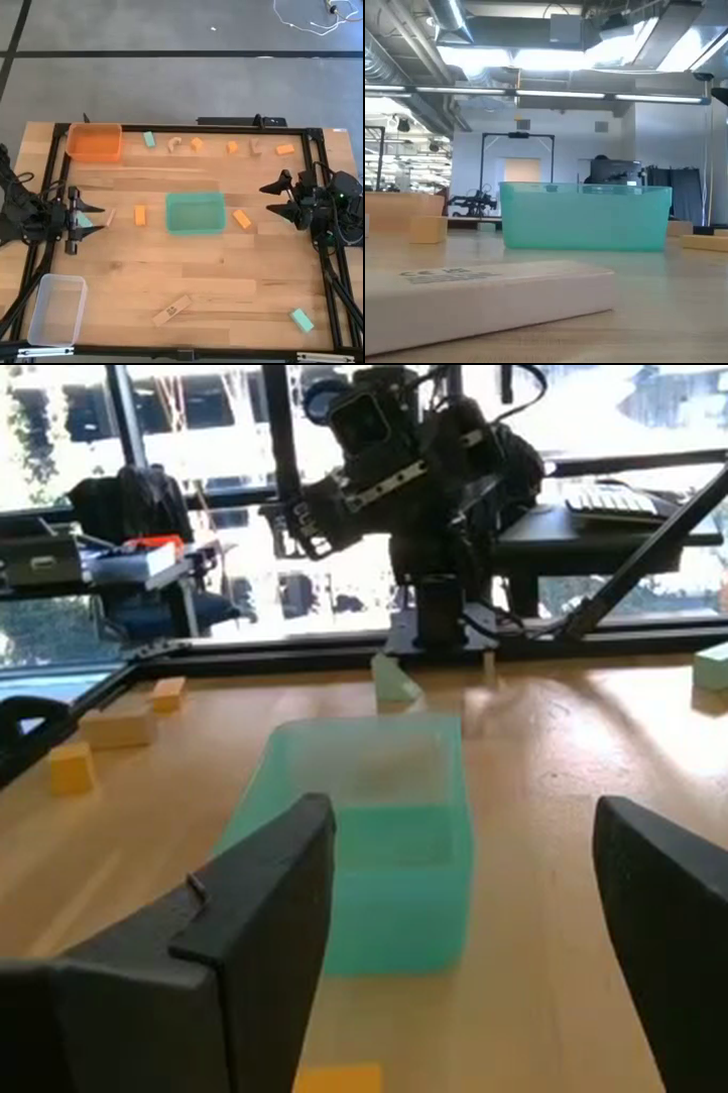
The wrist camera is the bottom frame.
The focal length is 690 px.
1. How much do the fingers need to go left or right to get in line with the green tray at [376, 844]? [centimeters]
2.6 cm to the left.
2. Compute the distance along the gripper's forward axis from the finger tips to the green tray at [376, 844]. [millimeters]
305 mm ahead.
